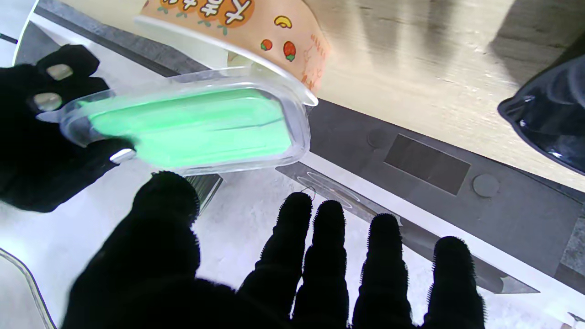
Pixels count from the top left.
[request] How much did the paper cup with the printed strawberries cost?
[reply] Can't tell from the photo.
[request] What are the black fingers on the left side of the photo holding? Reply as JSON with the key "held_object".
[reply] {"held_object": "clear plastic container with bright green inside"}
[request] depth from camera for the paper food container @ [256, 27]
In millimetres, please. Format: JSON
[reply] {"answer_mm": 162}
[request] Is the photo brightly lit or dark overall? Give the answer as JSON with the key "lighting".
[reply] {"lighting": "bright"}
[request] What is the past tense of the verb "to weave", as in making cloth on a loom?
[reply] Wove
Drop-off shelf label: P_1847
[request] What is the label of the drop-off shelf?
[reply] The drop-off shelf label is P_1847.
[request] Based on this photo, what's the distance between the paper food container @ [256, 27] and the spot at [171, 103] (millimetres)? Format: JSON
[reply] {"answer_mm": 74}
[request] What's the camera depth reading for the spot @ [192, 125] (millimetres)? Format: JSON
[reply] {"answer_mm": 177}
